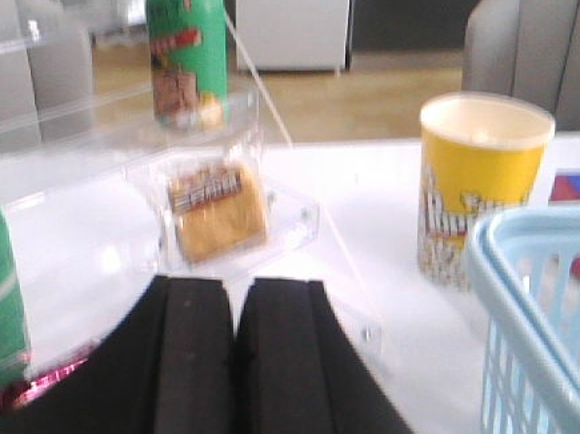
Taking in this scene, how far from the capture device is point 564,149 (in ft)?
3.162

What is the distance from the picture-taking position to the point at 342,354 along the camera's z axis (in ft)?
0.307

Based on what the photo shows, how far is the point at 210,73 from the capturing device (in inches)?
20.94

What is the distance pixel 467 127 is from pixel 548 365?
1.206ft

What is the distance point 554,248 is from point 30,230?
0.581m

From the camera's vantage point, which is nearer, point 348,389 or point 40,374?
point 348,389

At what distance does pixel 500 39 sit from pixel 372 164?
3.091 ft

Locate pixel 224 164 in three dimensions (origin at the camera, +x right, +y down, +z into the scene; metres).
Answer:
(-0.053, -0.042, 0.522)

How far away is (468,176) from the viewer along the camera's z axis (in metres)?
0.616

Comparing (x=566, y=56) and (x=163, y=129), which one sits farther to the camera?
(x=566, y=56)

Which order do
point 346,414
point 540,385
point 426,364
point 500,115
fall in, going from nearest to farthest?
point 346,414
point 540,385
point 426,364
point 500,115

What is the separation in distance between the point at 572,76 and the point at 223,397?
1.836 metres

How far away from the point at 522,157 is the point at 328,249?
24.2 cm

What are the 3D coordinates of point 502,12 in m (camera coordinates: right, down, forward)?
(0.529, -0.514, 1.666)

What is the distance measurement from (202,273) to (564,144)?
2.182 ft

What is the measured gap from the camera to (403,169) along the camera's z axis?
0.922 metres

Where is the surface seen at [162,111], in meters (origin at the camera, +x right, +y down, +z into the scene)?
(-0.108, -0.090, 0.543)

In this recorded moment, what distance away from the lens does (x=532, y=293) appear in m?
0.490

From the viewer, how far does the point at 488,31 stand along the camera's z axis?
5.468 feet

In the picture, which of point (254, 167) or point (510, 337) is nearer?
point (510, 337)

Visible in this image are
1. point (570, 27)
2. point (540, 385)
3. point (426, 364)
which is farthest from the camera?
point (570, 27)

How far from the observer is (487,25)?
1.659 meters

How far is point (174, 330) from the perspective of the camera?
0.096 meters
